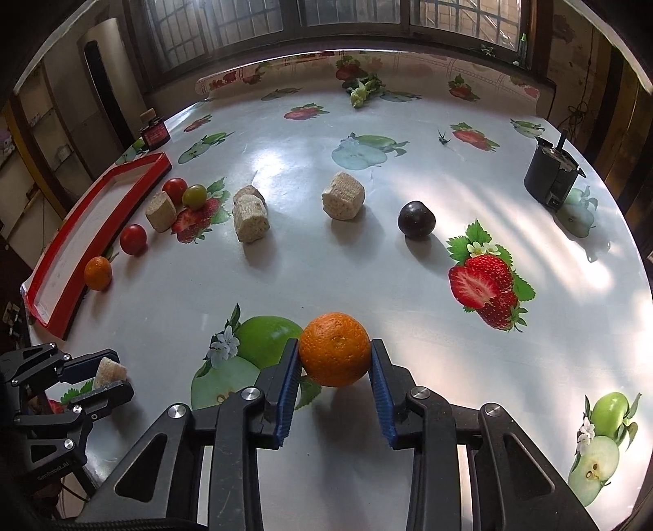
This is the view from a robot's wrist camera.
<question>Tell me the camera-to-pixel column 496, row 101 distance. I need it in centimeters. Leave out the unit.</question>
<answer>37.3</answer>
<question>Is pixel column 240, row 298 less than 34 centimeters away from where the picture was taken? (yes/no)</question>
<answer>Yes.</answer>
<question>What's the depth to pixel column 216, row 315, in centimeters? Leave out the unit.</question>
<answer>16.1</answer>
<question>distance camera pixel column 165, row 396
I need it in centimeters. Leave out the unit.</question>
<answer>13.0</answer>
